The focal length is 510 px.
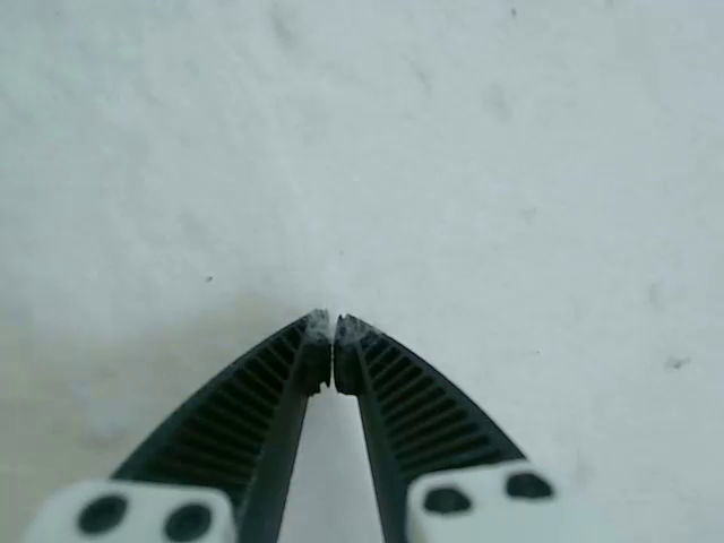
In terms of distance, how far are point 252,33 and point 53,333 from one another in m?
0.109

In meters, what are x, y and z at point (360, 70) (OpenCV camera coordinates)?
(0.001, -0.063, 0.167)

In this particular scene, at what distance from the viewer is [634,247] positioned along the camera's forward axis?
17.6 centimetres

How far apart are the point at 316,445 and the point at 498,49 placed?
142 millimetres

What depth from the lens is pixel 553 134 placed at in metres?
0.175

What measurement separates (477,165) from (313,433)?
0.331 feet

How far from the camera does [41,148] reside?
15.3cm

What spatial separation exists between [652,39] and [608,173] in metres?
0.052

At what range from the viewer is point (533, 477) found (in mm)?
80

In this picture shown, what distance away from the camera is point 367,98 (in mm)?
167

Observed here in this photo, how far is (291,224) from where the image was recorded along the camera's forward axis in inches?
6.36

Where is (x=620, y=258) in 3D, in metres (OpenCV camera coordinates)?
(0.090, -0.002, 0.175)

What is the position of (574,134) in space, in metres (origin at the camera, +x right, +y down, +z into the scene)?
(0.074, -0.044, 0.176)

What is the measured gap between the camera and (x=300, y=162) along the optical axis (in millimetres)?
163

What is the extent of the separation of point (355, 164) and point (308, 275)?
1.53 inches

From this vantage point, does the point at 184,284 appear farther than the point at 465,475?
Yes

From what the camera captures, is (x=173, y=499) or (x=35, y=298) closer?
(x=173, y=499)

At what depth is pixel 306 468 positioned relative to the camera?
15.7 cm

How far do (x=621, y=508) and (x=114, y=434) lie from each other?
163mm

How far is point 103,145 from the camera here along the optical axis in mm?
155
